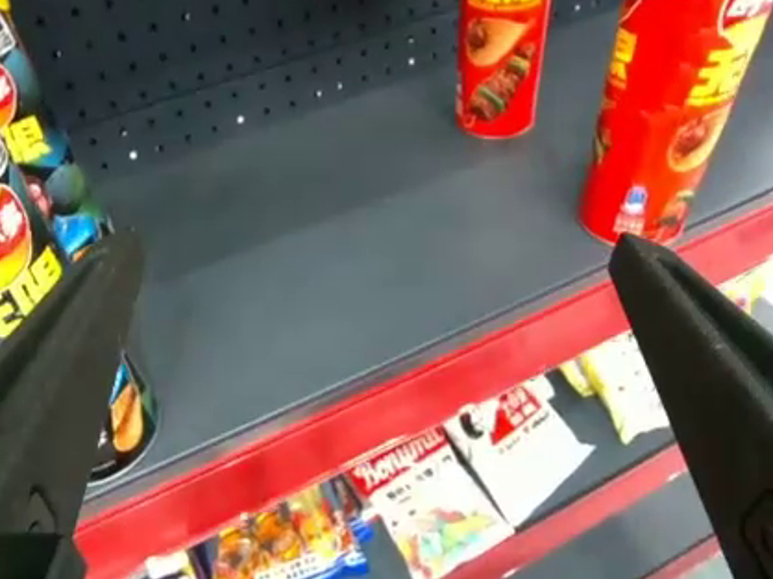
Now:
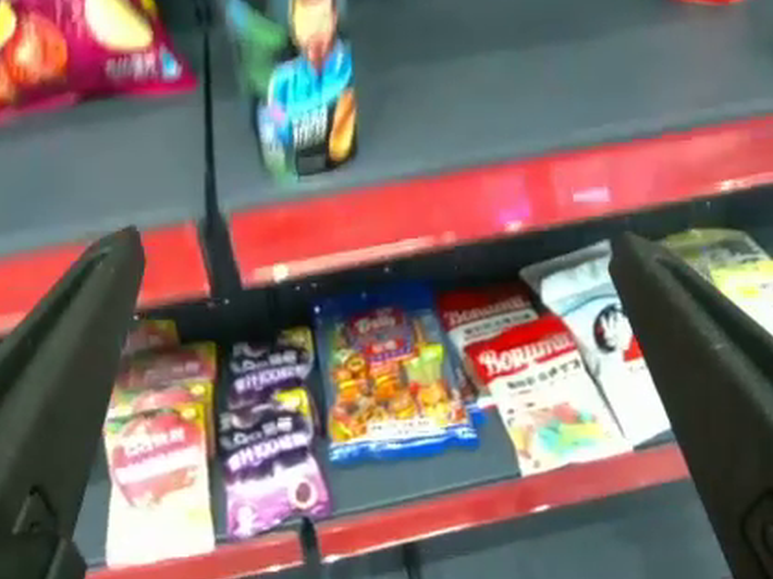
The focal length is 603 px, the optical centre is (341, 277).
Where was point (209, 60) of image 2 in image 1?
out of view
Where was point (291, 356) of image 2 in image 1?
hidden
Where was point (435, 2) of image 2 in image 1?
[232, 155]
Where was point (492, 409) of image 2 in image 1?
[377, 521]
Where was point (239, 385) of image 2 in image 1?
hidden
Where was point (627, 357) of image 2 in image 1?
[495, 439]
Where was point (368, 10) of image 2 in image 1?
[163, 173]
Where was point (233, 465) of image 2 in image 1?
out of view
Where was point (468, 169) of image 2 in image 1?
[273, 440]
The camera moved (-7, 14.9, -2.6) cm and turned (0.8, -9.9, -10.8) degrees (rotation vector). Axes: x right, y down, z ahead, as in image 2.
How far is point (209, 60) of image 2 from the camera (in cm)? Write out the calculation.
Same point in image 1: out of view, so can't triangulate
Estimated depth ≈ 50.6 cm
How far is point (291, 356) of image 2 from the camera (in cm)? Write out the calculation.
Same point in image 1: hidden, so can't triangulate
Estimated depth ≈ 76.3 cm
